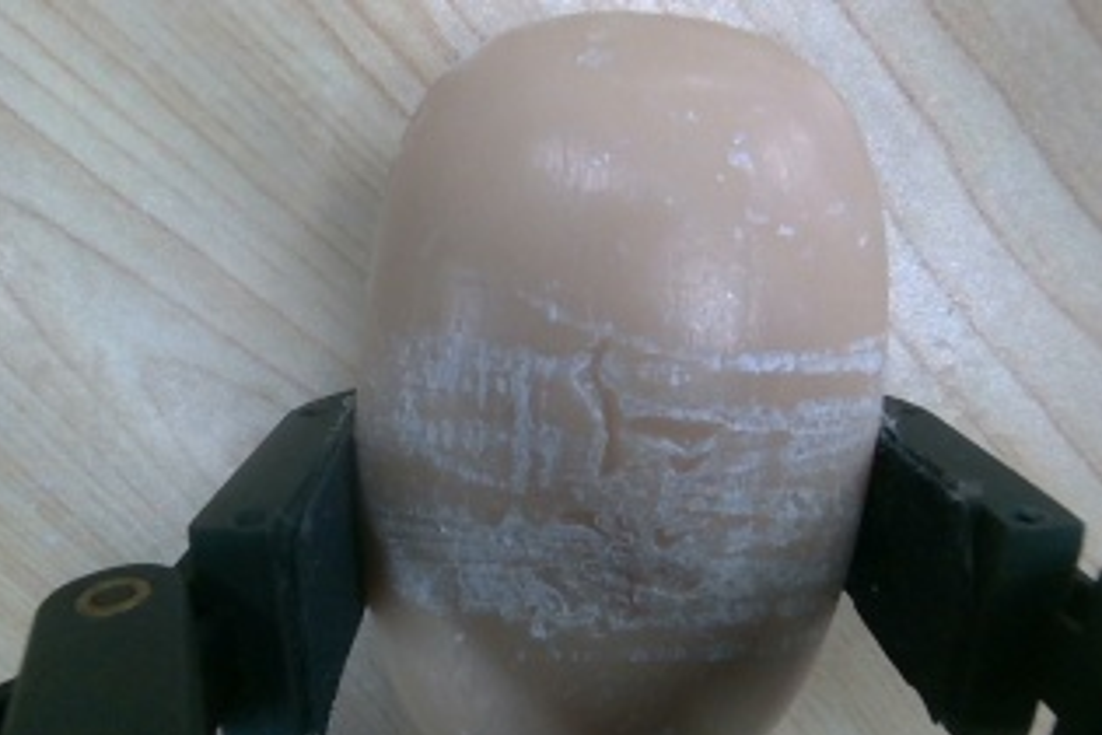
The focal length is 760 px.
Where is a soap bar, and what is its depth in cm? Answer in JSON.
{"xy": [624, 404], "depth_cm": 6.2}
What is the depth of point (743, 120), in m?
0.061
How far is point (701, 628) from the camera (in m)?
0.070
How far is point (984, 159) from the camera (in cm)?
8.8
